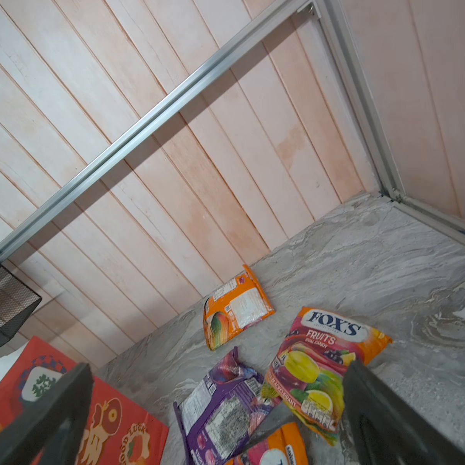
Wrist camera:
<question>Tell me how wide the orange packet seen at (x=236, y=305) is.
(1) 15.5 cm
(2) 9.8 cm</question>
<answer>2</answer>
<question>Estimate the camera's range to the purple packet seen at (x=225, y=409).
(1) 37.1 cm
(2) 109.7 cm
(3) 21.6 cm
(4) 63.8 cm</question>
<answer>1</answer>
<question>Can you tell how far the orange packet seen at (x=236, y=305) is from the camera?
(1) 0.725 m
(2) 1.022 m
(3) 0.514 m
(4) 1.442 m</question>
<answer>3</answer>
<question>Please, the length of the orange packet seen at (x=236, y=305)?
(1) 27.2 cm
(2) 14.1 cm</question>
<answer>2</answer>
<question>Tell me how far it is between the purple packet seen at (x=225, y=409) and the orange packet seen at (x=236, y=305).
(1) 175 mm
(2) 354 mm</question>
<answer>1</answer>
